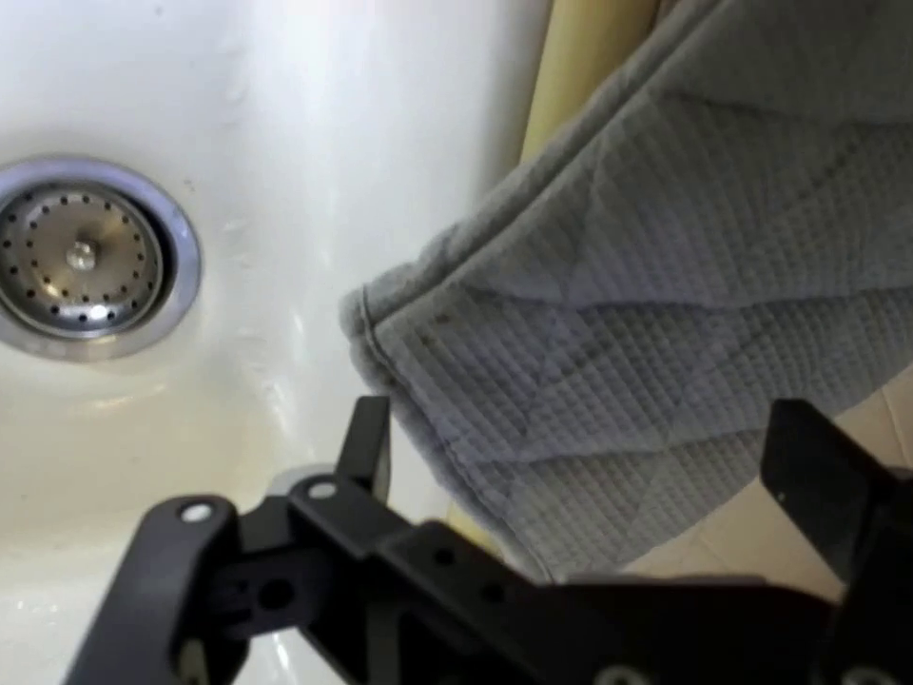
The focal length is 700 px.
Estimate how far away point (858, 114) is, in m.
0.163
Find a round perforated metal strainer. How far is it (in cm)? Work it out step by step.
Position in the image: (73, 255)
Edges: (73, 184), (73, 337)
Apparent size = 337 - 184 = 153 px
True size ~ 8.2 cm
Distance from the camera = focal length * true size / apparent size = 700 * 8.2 / 153 = 37.5 cm
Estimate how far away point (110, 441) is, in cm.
40.2
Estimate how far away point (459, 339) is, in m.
0.173
